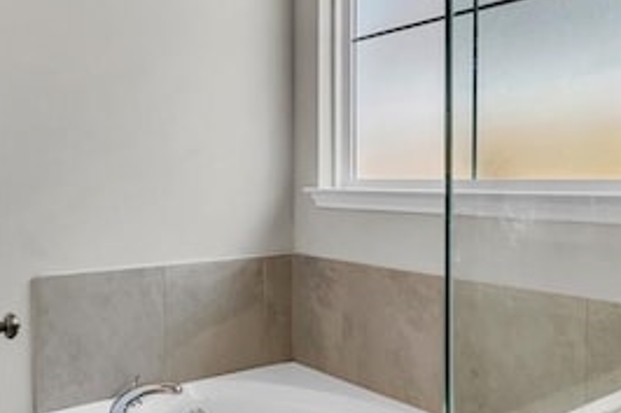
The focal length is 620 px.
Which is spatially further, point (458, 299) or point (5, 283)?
point (5, 283)

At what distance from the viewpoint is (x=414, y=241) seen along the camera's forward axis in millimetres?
2028

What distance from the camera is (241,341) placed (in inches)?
90.0

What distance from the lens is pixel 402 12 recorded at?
7.19 ft

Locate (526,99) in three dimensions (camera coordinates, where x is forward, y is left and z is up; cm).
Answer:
(110, -35, 18)

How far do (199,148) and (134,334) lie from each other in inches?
26.9

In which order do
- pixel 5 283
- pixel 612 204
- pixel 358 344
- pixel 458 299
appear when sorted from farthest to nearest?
pixel 358 344
pixel 5 283
pixel 612 204
pixel 458 299

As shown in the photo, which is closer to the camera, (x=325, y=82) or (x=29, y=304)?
(x=29, y=304)

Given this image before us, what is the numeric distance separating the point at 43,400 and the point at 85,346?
0.65 feet

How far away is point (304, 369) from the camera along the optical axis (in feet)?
7.71

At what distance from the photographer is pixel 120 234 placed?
6.53 ft

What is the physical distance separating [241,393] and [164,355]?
288 mm

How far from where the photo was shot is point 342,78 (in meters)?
2.33

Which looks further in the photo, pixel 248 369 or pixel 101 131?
pixel 248 369

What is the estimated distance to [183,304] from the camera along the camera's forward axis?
212cm

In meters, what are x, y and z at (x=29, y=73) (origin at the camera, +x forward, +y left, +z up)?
(1.77, 0.85, 0.40)

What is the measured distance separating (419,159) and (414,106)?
0.61 ft

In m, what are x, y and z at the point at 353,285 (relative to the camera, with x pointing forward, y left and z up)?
(2.20, -0.13, -0.27)

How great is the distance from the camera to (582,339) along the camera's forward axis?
1.08 m

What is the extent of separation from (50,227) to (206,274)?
58 centimetres

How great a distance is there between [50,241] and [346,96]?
1175 millimetres

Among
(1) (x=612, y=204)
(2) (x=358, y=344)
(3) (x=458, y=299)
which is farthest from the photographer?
(2) (x=358, y=344)

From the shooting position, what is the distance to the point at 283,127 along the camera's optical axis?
242 centimetres
